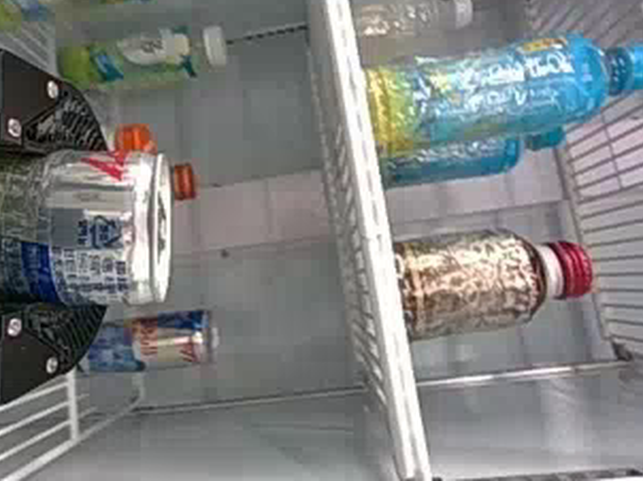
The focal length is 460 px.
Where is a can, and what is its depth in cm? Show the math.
Pixel: (165, 341)
Opposite edges: (149, 317), (155, 368)
Size in the image = sqrt((155 - 149)^2 + (368 - 317)^2) = 51 px
Physical size ≈ 4.7 cm
Depth = focal length * physical size / size in the image = 460 * 4.7 / 51 = 42.4 cm
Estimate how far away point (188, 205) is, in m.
0.613
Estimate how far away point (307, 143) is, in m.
0.606
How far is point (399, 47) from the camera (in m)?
0.452
